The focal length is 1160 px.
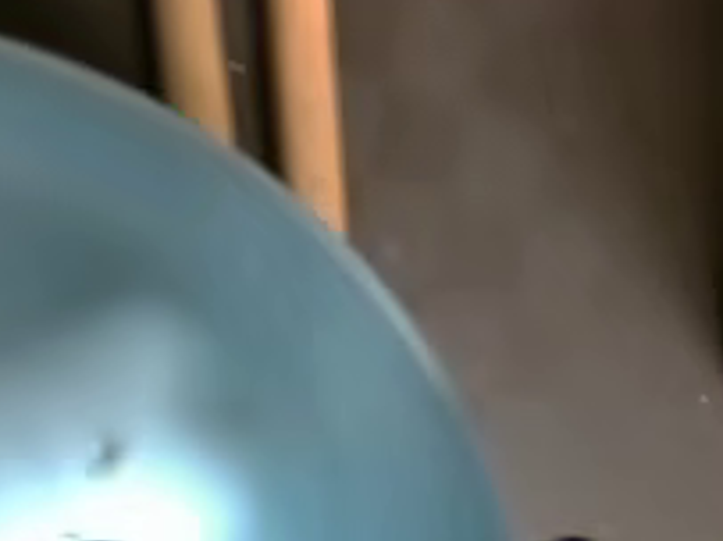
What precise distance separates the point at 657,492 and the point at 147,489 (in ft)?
0.260

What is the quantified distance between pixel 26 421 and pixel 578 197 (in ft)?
0.260

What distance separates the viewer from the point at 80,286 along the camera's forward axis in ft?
0.402

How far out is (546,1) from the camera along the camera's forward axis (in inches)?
6.07

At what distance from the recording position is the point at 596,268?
0.533 ft

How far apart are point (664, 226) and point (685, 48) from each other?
2.5cm

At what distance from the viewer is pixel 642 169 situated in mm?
163

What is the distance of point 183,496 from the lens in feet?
0.422

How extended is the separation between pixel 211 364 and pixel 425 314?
3.8 cm

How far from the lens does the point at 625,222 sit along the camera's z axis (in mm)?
163

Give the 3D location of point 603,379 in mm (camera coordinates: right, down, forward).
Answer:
(34, 15, 165)

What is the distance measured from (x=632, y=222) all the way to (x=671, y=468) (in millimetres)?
37

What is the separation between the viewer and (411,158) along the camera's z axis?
0.150 meters

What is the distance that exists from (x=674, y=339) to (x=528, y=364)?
0.024 meters

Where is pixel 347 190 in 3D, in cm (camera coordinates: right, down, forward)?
(-0.2, -1.0, 14.8)

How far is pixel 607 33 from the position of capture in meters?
0.158

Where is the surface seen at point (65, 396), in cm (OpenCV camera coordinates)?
(-3.2, 1.4, 12.6)

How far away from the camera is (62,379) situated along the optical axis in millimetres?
125
